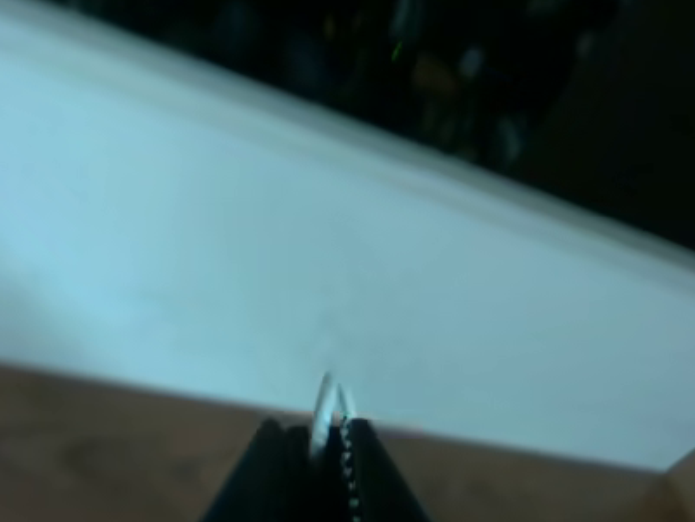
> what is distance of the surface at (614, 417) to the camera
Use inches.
35.5 inches.
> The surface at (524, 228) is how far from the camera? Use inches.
24.6 inches.
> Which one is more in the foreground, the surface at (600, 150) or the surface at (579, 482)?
The surface at (600, 150).
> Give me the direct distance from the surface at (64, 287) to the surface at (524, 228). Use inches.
19.2 inches.
